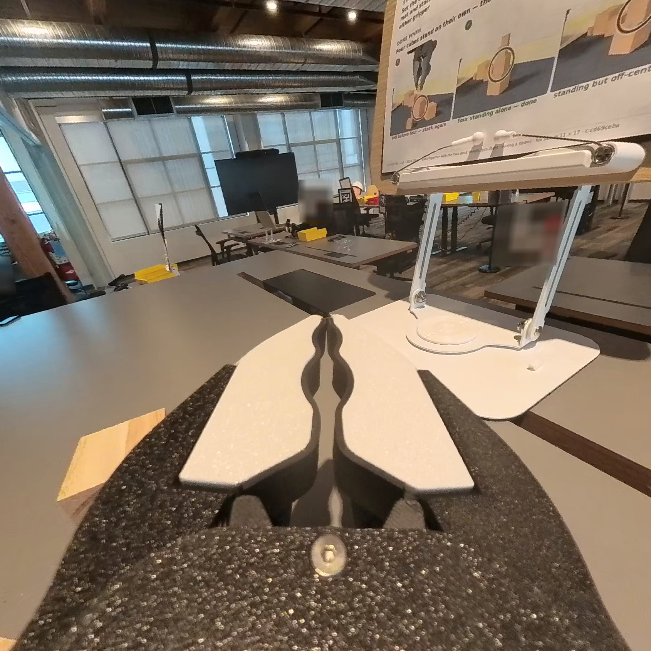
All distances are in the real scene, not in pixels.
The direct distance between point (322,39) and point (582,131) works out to 6.0 m.
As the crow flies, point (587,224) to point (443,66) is 6.1 m.
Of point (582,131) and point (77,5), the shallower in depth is point (582,131).
